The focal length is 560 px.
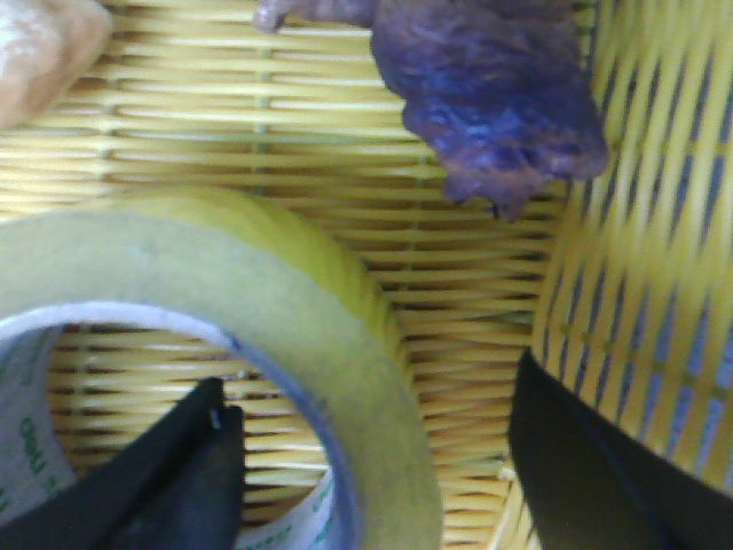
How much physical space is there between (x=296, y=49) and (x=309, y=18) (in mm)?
11

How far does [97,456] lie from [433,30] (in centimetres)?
13.1

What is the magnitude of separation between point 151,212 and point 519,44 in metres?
0.070

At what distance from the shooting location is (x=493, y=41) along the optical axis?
0.333 ft

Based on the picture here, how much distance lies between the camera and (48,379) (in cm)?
14.3

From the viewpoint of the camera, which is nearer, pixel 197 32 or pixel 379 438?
pixel 379 438

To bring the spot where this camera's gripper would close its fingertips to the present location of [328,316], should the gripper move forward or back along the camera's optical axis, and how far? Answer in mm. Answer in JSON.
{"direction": "back", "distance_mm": 24}

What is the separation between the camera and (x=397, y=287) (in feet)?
0.473

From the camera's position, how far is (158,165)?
0.449 feet

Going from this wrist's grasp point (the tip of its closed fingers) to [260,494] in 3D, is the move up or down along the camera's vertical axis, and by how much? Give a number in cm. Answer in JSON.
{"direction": "down", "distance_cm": 3.1}

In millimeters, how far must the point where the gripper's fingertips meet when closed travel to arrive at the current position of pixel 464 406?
41

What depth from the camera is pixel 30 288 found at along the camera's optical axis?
0.090 metres

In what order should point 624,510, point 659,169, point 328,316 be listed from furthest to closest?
point 659,169
point 328,316
point 624,510

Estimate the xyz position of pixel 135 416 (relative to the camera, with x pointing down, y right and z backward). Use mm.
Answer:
(40, -59, -147)

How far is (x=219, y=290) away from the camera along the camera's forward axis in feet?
0.297

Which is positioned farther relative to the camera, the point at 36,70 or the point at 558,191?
the point at 558,191

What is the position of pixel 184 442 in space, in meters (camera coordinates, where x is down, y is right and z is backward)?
(0.028, -0.027, -0.087)

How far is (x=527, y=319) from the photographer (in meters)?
0.146

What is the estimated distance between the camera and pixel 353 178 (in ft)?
0.454

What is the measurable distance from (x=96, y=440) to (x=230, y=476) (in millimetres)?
60

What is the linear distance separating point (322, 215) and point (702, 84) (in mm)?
84

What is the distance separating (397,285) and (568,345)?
44mm

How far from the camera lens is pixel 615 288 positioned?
126 mm

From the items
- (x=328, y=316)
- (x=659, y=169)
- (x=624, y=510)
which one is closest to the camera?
(x=624, y=510)

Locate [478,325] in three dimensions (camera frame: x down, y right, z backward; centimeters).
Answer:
(1.7, 3.0, -14.6)

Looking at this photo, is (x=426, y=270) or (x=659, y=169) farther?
(x=426, y=270)

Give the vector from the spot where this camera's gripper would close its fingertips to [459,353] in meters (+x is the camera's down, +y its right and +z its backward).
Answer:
(-0.008, 0.022, -0.031)
